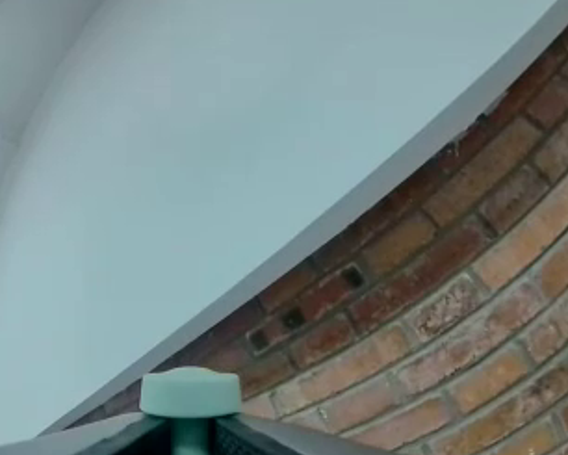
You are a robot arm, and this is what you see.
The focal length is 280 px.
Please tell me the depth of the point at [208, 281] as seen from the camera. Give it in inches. approx. 15.1 in
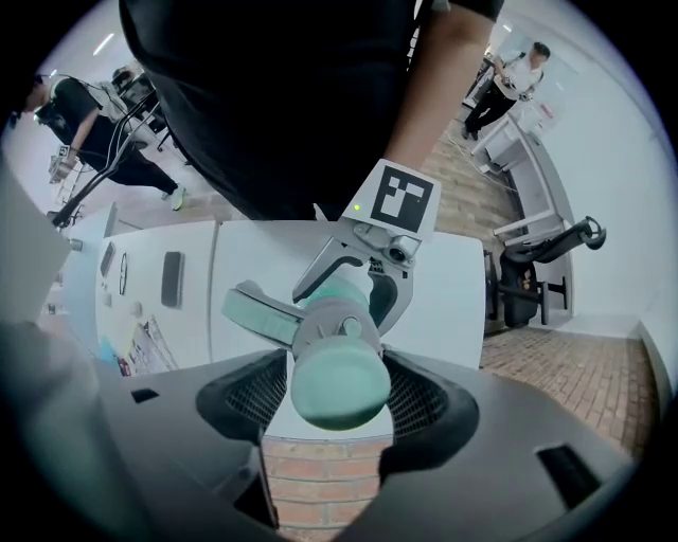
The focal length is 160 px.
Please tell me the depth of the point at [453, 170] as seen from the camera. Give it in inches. approx. 52.9 in
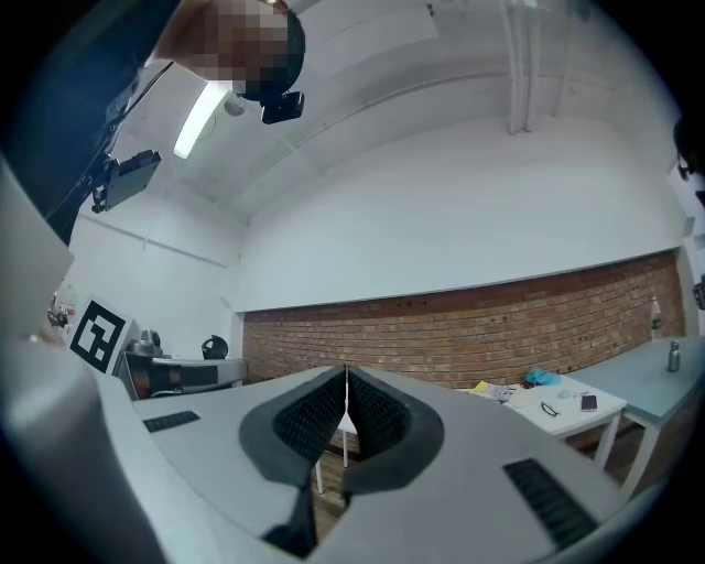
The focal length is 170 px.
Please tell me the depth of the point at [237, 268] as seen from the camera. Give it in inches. approx. 96.0 in
